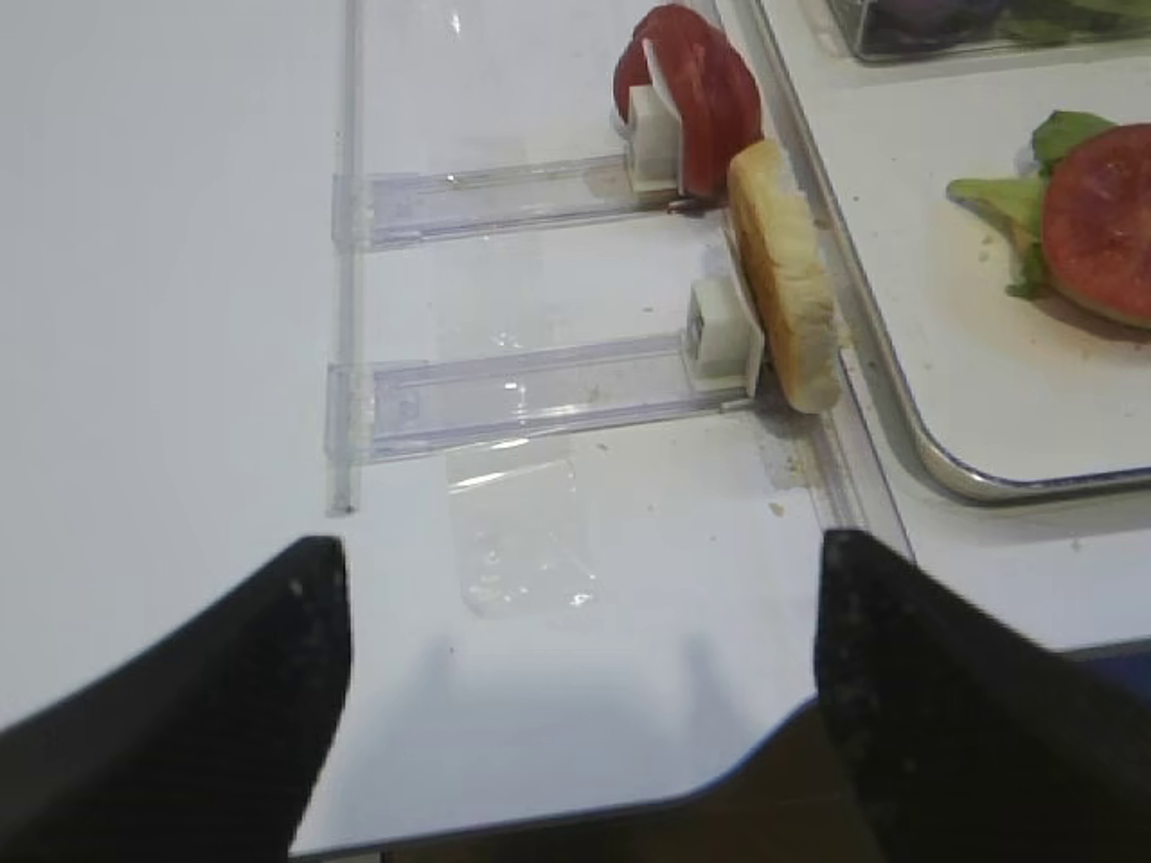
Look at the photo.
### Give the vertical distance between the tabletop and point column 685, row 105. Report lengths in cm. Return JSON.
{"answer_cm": 5.1}

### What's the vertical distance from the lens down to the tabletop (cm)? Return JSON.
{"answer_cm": 27.6}

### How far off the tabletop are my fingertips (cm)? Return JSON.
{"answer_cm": 15.9}

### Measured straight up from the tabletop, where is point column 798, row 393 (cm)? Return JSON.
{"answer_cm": 4.2}

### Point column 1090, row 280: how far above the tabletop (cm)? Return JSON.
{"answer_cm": 2.7}

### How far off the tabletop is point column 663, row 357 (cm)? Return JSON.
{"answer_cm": 0.0}

